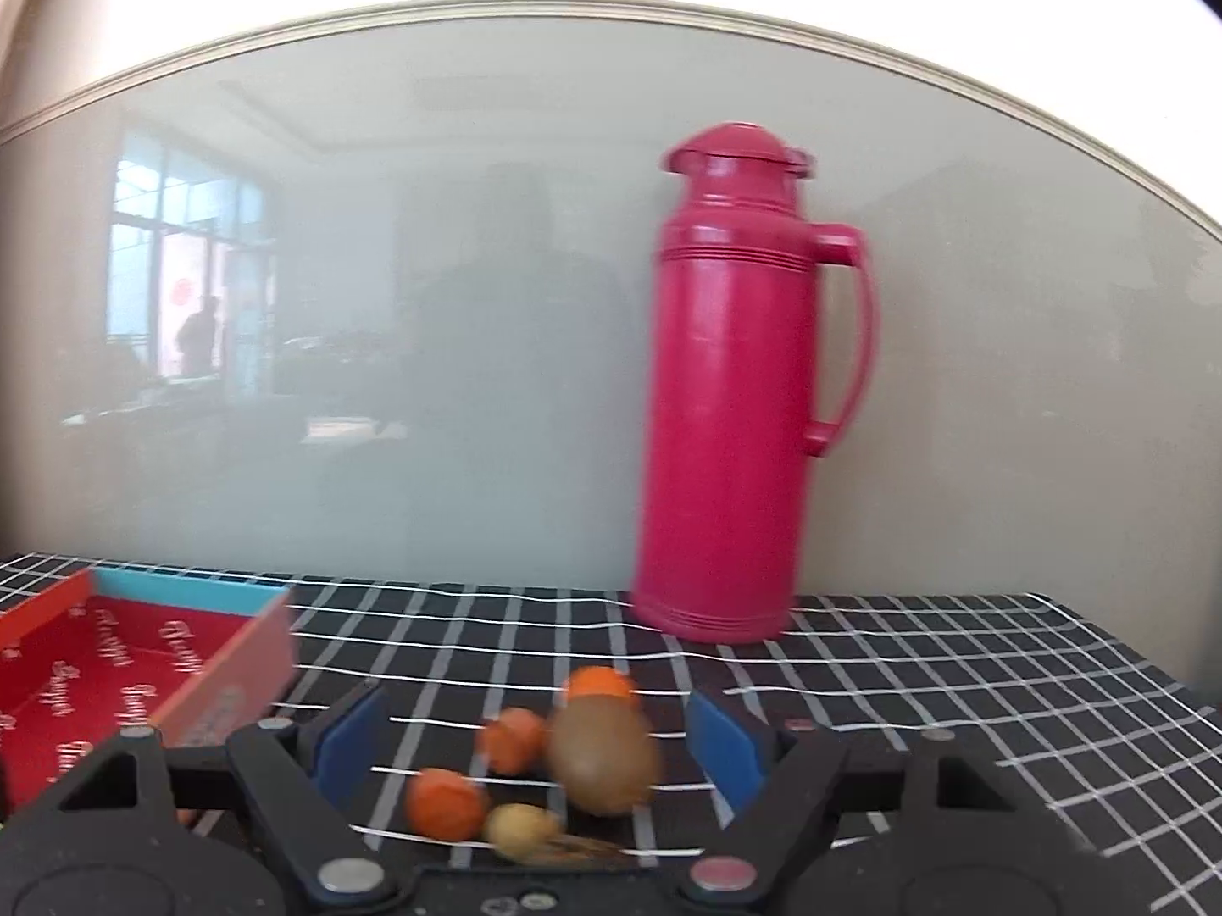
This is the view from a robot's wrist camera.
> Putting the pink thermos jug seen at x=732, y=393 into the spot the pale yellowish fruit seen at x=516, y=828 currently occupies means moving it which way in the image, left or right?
Left.
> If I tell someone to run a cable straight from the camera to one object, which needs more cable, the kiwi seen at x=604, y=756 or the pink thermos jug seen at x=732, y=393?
The pink thermos jug.
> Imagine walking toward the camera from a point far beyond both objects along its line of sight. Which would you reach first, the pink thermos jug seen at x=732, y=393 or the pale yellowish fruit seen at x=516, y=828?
The pink thermos jug.
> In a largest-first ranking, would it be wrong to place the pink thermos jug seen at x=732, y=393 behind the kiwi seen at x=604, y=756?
Yes.
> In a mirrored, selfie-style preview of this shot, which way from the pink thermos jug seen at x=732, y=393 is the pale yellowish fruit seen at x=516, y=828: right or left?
Right.
